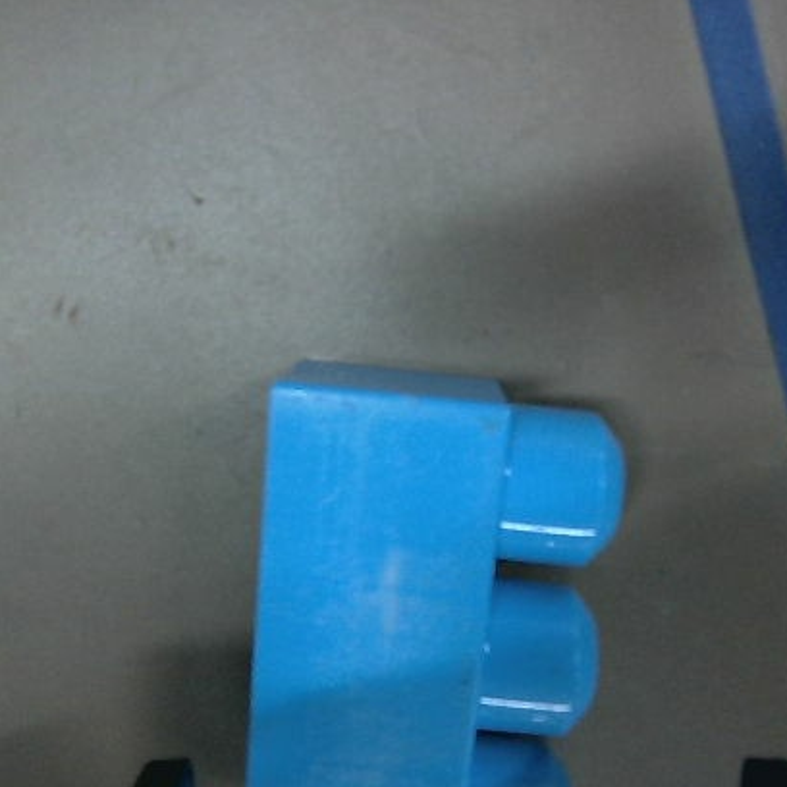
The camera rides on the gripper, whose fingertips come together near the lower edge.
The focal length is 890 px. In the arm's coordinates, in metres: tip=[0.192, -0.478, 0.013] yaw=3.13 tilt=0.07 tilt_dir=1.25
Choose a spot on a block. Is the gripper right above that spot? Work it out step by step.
Block: pixel (380, 662)
Spot straight below the gripper: (473, 771)
Gap right in the picture ≈ -0.015 m
Gap up in the picture ≈ 0.025 m
Picture right, in the arm's axes = (cos(yaw), sin(yaw)) = (cos(3.13), sin(3.13)) = (-1.000, 0.012)
Picture up, in the arm's axes = (-sin(yaw), cos(yaw)) = (-0.012, -1.000)
Move = gap right * picture right + gap up * picture up = -0.015 * (-1.000, 0.012) + 0.025 * (-0.012, -1.000) = (0.015, -0.025) m
Target = tip + move = (0.192, -0.478) + (0.015, -0.025) = (0.207, -0.503) m
Distance to move = sqrt(0.015^2 + (-0.025)^2) = 0.029 m
Lined up (within 0.02 m)? 0.029 >= 0.02, so no
